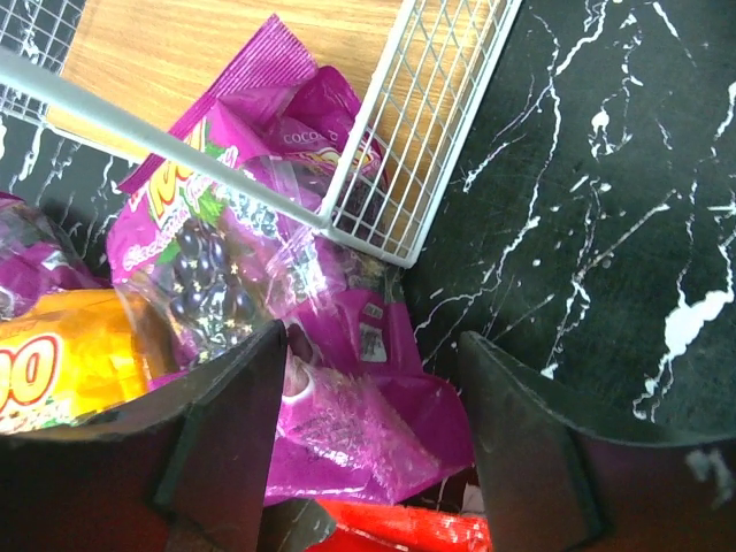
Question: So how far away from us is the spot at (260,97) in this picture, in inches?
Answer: 6.5 in.

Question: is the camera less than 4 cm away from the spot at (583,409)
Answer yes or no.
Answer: no

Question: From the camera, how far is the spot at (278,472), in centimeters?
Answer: It's 16.2 cm away.

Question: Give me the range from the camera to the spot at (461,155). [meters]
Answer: The depth is 0.202 m.

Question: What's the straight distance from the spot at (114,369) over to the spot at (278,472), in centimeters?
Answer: ~7.9 cm

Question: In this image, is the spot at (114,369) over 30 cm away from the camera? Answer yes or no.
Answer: no

